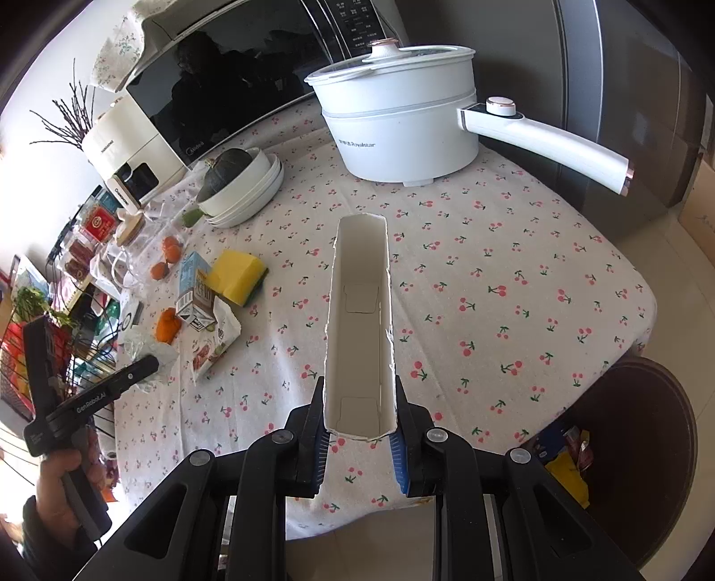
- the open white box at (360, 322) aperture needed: 23 millimeters
